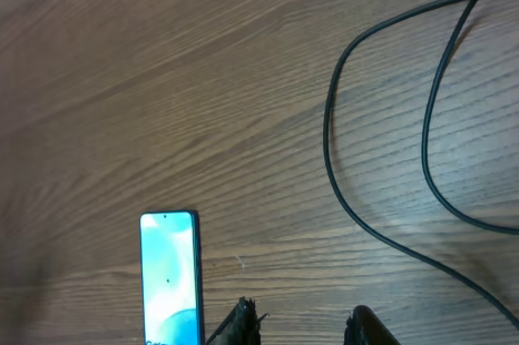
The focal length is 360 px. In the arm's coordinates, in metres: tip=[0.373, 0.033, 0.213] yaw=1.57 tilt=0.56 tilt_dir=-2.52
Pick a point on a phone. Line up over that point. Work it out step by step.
Phone: pixel (173, 304)
Spot straight below the gripper: (403, 237)
Gap right in the picture ≈ -0.233 m
Gap up in the picture ≈ -0.080 m
Picture right, in the arm's axes = (cos(yaw), sin(yaw)) = (cos(1.57), sin(1.57)) = (0.001, 1.000)
Picture up, in the arm's axes = (-sin(yaw), cos(yaw)) = (-1.000, 0.001)
Move = gap right * picture right + gap up * picture up = -0.233 * (0.001, 1.000) + (-0.080) * (-1.000, 0.001) = (0.080, -0.233) m
Target = tip + move = (0.373, 0.033) + (0.080, -0.233) = (0.453, -0.200) m
Distance to move = sqrt(0.080^2 + (-0.233)^2) = 0.246 m
Already lined up (within 0.02 m)? 0.246 >= 0.02, so no
